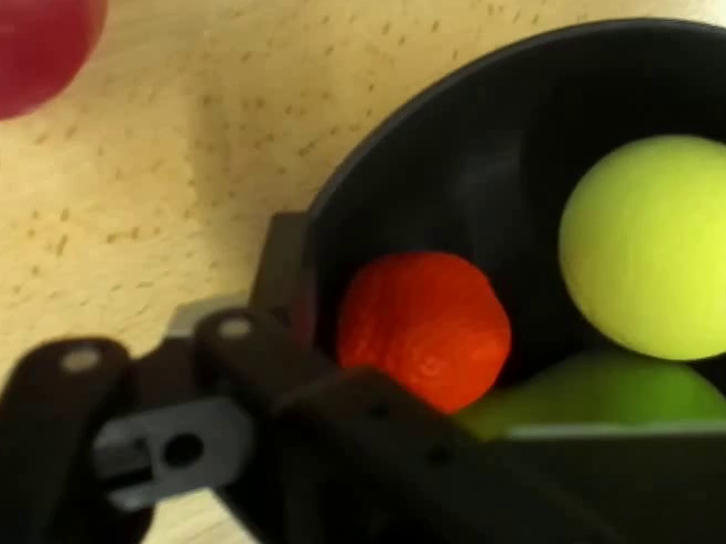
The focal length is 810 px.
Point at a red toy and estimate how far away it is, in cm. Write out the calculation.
Pixel: (423, 321)
Opposite edges: (349, 287), (505, 359)
Span in the image = √((505 − 349)² + (359 − 287)²) = 172 px
Actual span ≈ 4.3 cm
Distance from the camera = focal length × actual span / span in the image = 810 × 4.3 / 172 = 20.2 cm
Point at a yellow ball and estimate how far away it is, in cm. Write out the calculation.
Pixel: (653, 210)
Opposite edges: (635, 350), (694, 137)
Span in the image = √((694 − 635)² + (350 − 137)²) = 221 px
Actual span ≈ 5.7 cm
Distance from the camera = focal length × actual span / span in the image = 810 × 5.7 / 221 = 20.9 cm
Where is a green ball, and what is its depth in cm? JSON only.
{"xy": [609, 387], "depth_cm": 20.8}
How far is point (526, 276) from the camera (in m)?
0.240
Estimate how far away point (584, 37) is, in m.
0.169
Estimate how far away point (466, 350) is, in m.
0.193
